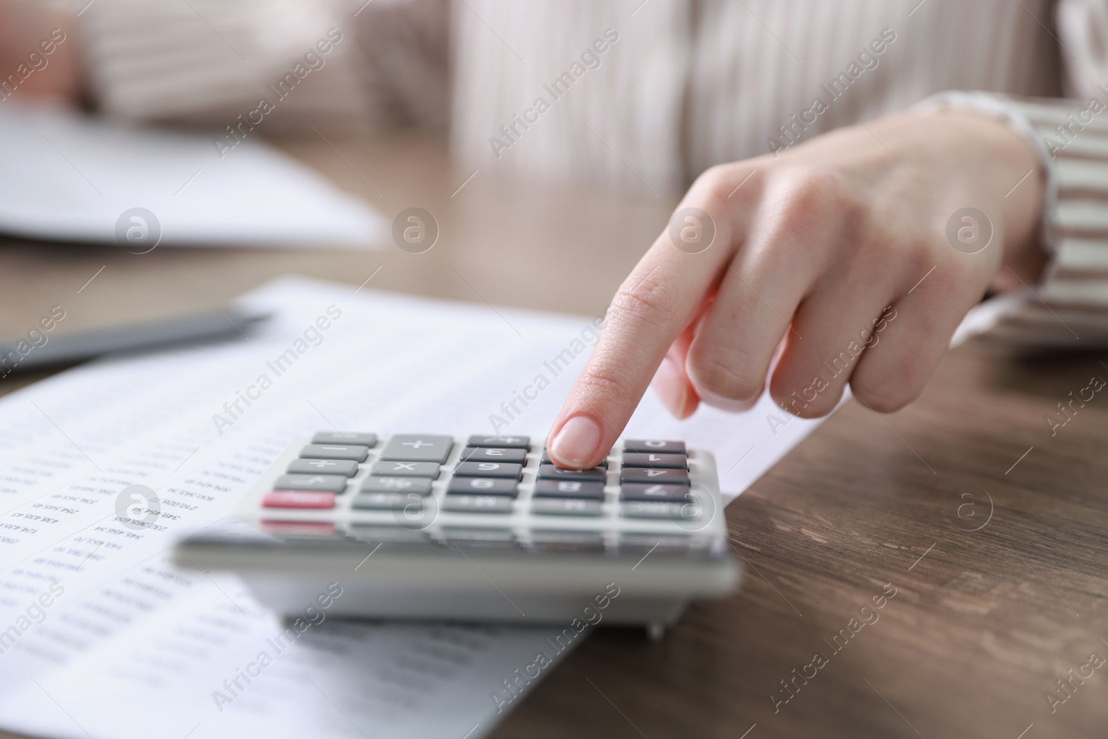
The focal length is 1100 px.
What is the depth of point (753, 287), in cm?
28.9
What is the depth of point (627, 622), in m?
0.224
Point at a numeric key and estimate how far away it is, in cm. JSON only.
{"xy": [482, 487], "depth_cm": 24.1}
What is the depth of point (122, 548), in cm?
25.4
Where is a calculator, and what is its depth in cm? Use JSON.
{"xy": [476, 528], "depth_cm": 22.6}
